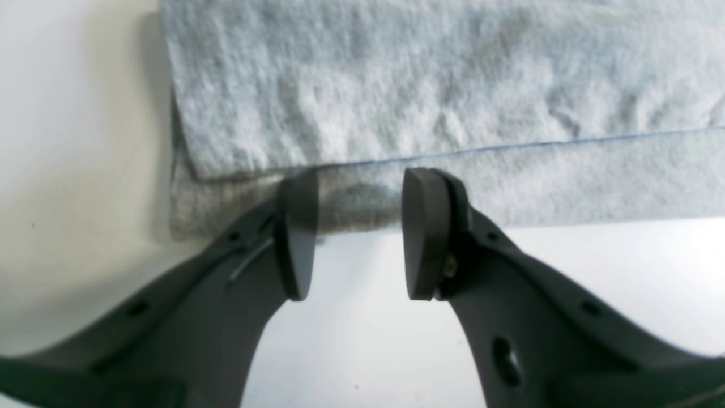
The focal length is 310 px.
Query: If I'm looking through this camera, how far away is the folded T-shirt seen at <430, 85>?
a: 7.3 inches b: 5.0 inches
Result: b
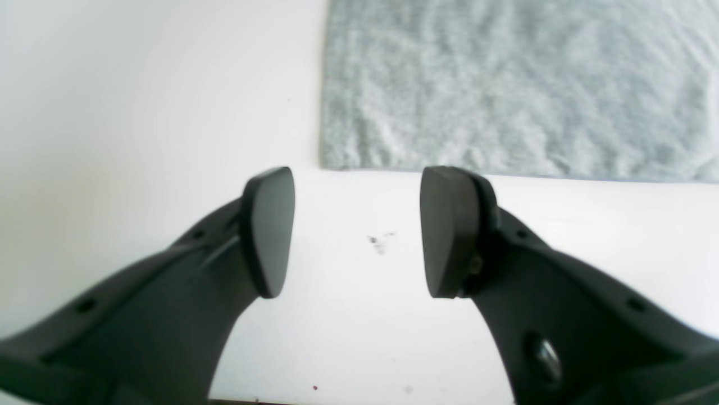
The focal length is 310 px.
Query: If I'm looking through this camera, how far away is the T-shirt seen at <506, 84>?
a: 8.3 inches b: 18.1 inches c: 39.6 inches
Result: a
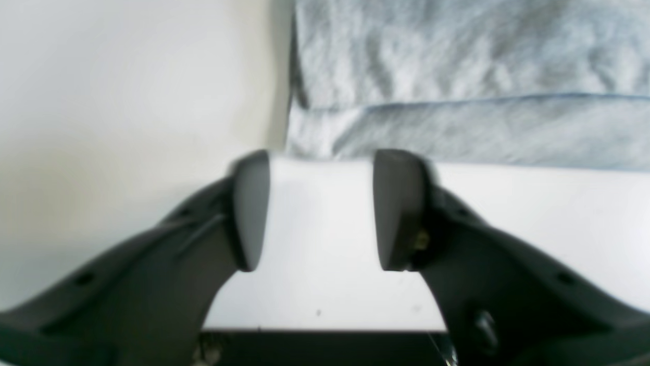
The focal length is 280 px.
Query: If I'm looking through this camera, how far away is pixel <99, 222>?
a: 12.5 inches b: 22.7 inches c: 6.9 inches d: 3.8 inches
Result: c
